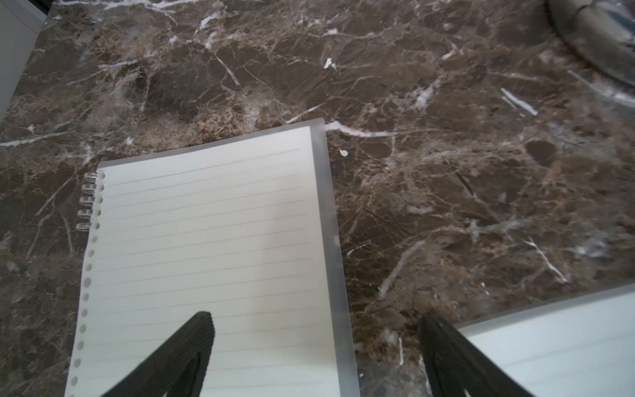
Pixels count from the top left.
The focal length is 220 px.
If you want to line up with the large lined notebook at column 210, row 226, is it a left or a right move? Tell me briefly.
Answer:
Left.
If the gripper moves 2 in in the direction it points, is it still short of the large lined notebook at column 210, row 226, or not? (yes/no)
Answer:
Yes.
